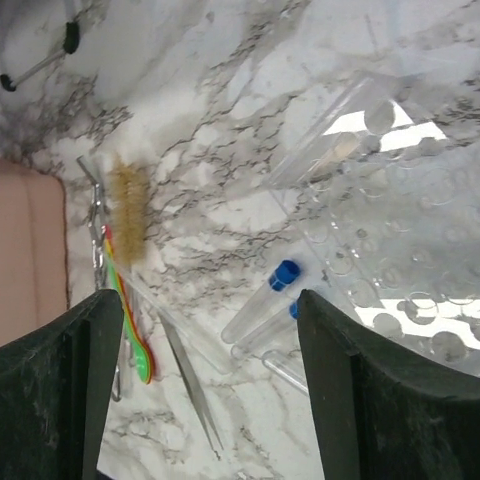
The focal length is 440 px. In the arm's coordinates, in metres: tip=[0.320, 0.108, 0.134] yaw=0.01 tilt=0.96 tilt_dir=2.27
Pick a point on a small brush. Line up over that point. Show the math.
Small brush: at (127, 209)
Spot straight below the gripper: (363, 245)
Gap right in the picture: about -0.187 m
Gap up in the picture: about 0.009 m
Picture right, in the arm's axes = (cos(yaw), sin(yaw)) = (cos(0.01), sin(0.01)) = (1.000, 0.010)
Picture up, in the arm's axes = (-sin(yaw), cos(yaw)) = (-0.010, 1.000)
Move = gap right * picture right + gap up * picture up = -0.187 * (1.000, 0.010) + 0.009 * (-0.010, 1.000) = (-0.187, 0.007) m
New position = tip + move = (0.320, 0.108) + (-0.187, 0.007) = (0.133, 0.115) m
Distance to move = sqrt((-0.187)^2 + 0.007^2) = 0.187 m
Lined up before moving (within 0.02 m)? 0.187 >= 0.02, so no
